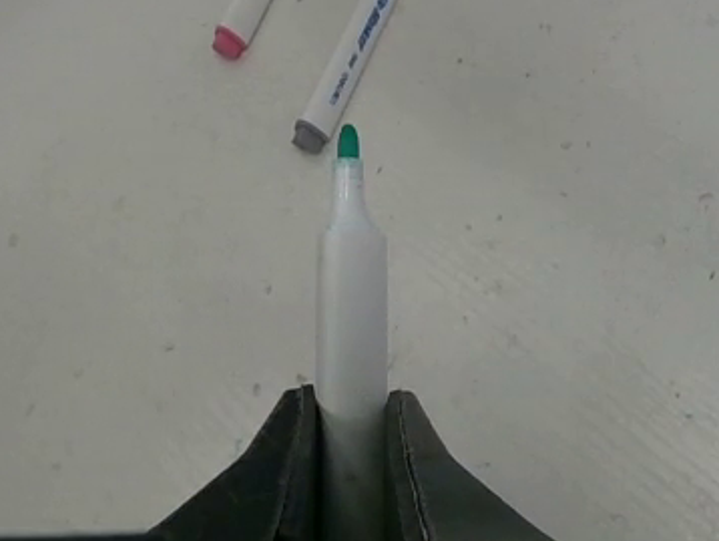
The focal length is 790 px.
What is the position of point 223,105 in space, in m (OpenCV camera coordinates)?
(-0.050, -0.061, 0.294)

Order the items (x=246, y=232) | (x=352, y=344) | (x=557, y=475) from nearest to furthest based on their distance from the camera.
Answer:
(x=352, y=344), (x=557, y=475), (x=246, y=232)

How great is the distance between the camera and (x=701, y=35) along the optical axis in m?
0.248

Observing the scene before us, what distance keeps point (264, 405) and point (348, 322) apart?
131 millimetres

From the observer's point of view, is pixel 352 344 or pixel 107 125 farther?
pixel 107 125

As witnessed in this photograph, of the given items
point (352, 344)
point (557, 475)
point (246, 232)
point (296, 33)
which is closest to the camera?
point (352, 344)

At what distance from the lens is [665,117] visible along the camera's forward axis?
0.243m

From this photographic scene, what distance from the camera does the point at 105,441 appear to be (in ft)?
0.870

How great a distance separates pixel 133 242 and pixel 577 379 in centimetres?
16.2

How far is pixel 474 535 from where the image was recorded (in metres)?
0.080

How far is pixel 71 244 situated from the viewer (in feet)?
0.967

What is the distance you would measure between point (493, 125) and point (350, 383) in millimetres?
154

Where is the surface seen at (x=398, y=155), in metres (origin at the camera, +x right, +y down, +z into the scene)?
(0.013, -0.038, 0.266)

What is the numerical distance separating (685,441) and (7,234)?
0.824ft

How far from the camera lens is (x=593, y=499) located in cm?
21.6

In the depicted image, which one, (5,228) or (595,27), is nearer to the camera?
(595,27)

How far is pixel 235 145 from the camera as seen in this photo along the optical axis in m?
0.287

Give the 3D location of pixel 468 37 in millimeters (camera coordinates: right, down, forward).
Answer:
(37, -80, 272)

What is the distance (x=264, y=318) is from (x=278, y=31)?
0.111m

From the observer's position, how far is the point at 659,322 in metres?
0.225

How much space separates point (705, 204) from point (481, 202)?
0.218 ft

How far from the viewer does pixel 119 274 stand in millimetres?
284

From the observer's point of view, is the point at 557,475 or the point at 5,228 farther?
the point at 5,228
